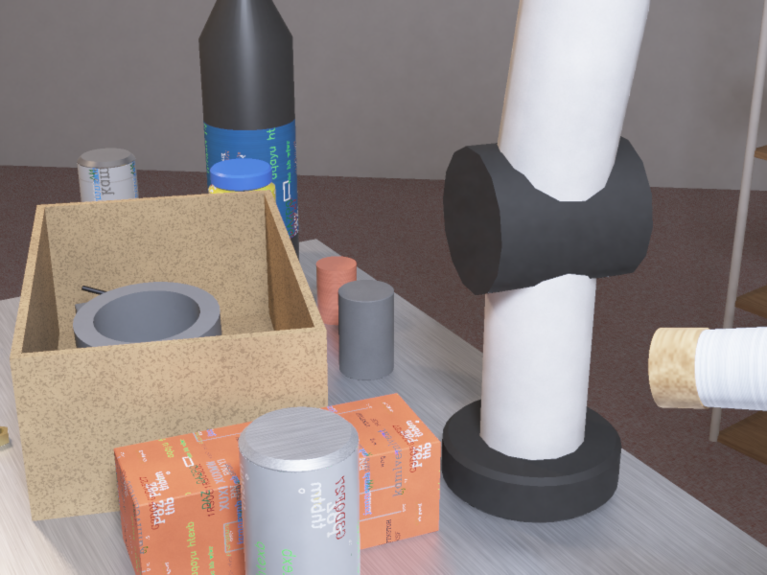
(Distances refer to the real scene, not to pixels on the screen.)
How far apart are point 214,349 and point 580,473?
25.2 centimetres

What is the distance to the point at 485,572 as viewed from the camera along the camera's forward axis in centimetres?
72.3

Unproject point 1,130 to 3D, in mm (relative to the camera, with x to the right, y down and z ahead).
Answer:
(-1314, -539, 4013)

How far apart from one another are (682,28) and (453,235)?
10.175 feet

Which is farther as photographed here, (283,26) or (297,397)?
(283,26)

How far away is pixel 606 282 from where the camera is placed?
309.8 centimetres

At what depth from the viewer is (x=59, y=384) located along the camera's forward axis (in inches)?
29.15

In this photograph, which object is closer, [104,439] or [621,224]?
[621,224]

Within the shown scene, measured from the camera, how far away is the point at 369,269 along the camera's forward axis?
3177mm

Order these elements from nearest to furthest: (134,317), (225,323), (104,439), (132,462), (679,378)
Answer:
1. (679,378)
2. (132,462)
3. (104,439)
4. (134,317)
5. (225,323)

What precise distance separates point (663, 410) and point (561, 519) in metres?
1.755

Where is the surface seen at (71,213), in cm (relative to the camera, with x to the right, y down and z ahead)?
(-26.7, -6.4, 99.9)

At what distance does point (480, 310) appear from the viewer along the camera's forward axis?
2931 millimetres

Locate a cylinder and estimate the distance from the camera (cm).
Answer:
[330, 284], 104.2 cm

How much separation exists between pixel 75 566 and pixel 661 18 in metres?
3.250

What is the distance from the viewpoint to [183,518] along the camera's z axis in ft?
2.246

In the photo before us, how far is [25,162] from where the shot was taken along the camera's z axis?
404.9 centimetres

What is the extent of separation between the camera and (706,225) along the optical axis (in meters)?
3.501
